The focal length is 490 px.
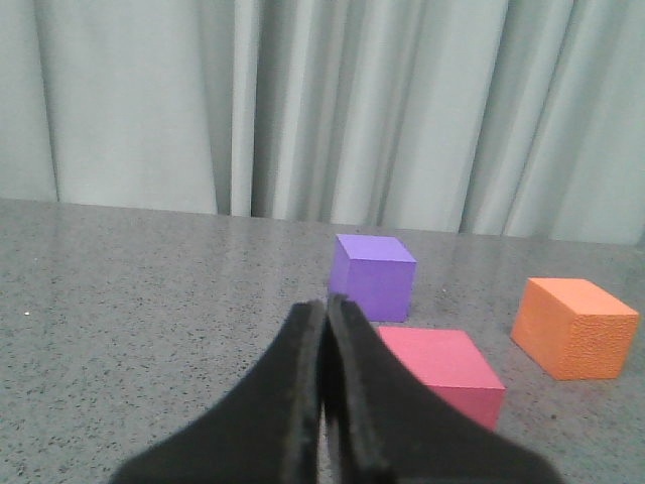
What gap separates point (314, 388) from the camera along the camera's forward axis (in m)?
0.082

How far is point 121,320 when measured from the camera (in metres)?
0.394

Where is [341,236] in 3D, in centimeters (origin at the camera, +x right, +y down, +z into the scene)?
(1.7, 1.6, 47.4)

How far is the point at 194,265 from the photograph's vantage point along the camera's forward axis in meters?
0.508

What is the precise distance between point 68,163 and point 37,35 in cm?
15.2

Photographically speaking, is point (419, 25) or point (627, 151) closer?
point (419, 25)

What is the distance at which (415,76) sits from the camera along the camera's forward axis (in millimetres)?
674

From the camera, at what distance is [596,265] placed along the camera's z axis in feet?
2.207

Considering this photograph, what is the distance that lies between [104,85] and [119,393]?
1.380 feet

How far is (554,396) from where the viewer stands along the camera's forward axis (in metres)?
0.372

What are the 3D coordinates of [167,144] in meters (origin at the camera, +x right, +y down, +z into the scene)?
(-0.199, -0.096, 0.634)

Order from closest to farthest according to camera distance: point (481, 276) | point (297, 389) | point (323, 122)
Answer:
point (297, 389) < point (481, 276) < point (323, 122)

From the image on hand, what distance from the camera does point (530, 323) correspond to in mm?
423

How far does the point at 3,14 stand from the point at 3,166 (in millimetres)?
178

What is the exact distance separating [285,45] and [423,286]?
0.350m

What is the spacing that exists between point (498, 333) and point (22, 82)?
58.7 cm

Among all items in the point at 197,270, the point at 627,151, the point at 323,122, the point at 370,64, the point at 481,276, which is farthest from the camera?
the point at 627,151

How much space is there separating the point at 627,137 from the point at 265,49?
1.777 ft

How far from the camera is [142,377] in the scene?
33.1cm

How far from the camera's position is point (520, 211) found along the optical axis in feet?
2.417

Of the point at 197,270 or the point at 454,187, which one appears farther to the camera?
the point at 454,187

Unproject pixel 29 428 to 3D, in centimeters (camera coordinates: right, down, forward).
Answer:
(-16.4, 11.7, 27.8)

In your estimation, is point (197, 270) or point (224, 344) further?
point (197, 270)
